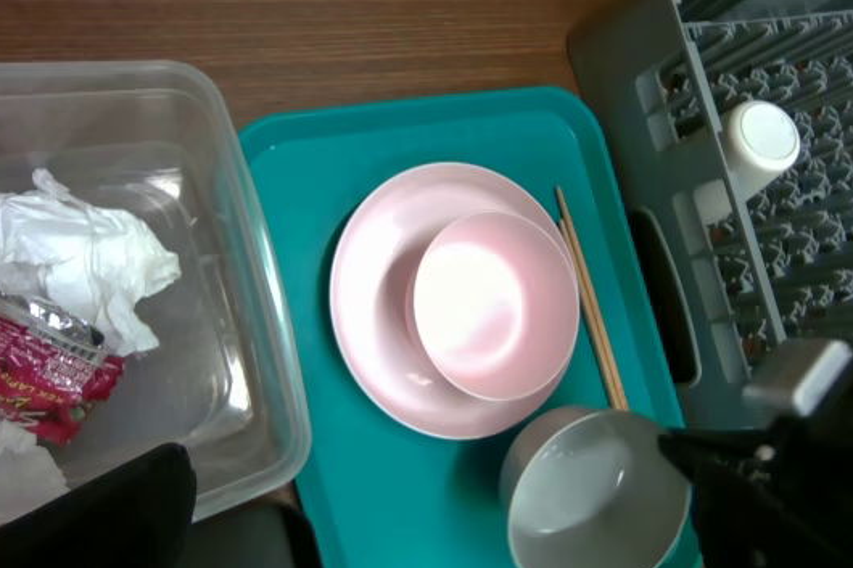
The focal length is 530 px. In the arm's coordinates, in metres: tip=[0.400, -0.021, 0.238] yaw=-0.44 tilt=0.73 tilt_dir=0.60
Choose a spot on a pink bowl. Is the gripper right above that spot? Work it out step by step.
Pink bowl: at (496, 296)
Where the gripper would land: (304, 411)
Offset right in the picture ≈ 0.148 m
Offset up in the picture ≈ 0.071 m
Picture right, in the arm's axes = (cos(yaw), sin(yaw)) = (cos(-0.44), sin(-0.44)) = (0.905, -0.426)
Picture up, in the arm's axes = (-sin(yaw), cos(yaw)) = (0.426, 0.905)
Move = offset right × picture right + offset up × picture up = 0.148 × (0.905, -0.426) + 0.071 × (0.426, 0.905) = (0.164, 0.001) m
New position = tip + move = (0.400, -0.021) + (0.164, 0.001) = (0.564, -0.020) m
Distance to move = √(0.164² + 0.001²) = 0.164 m
Lined up (within 0.02 m)? 0.164 ≥ 0.02, so no
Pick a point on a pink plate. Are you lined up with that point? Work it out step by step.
Pink plate: at (438, 192)
Where the gripper would land: (304, 411)
Offset right in the picture ≈ 0.099 m
Offset up in the picture ≈ 0.140 m
Picture right, in the arm's axes = (cos(yaw), sin(yaw)) = (cos(-0.44), sin(-0.44)) = (0.905, -0.426)
Picture up, in the arm's axes = (-sin(yaw), cos(yaw)) = (0.426, 0.905)
Move = offset right × picture right + offset up × picture up = 0.099 × (0.905, -0.426) + 0.140 × (0.426, 0.905) = (0.149, 0.085) m
New position = tip + move = (0.400, -0.021) + (0.149, 0.085) = (0.549, 0.064) m
Distance to move = √(0.149² + 0.085²) = 0.172 m
Lined up (within 0.02 m)? 0.172 ≥ 0.02, so no
